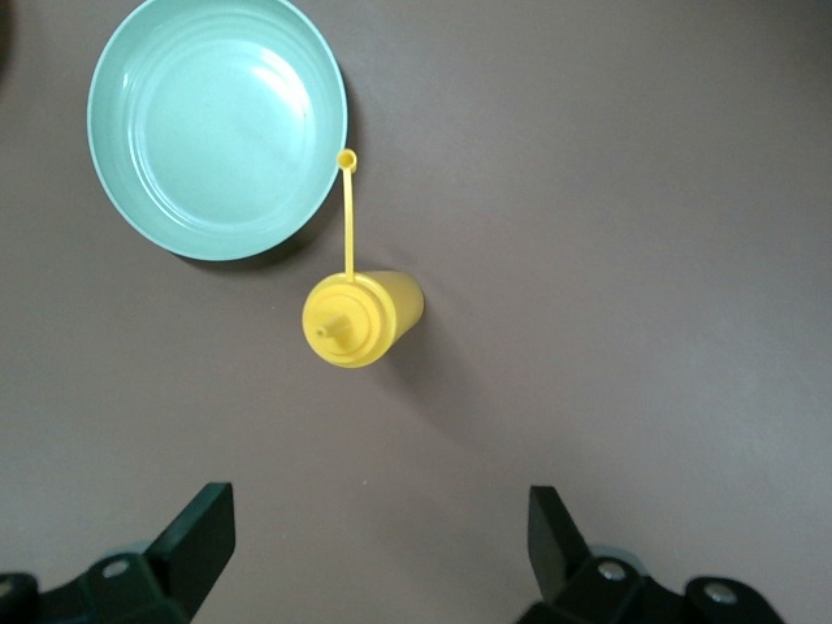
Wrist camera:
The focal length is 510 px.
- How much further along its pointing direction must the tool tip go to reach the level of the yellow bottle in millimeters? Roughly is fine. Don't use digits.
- Seventy-seven millimetres
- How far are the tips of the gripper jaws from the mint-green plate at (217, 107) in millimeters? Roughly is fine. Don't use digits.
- Three hundred forty-one millimetres
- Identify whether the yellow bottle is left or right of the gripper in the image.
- Left
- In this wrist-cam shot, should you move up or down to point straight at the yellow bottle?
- Up
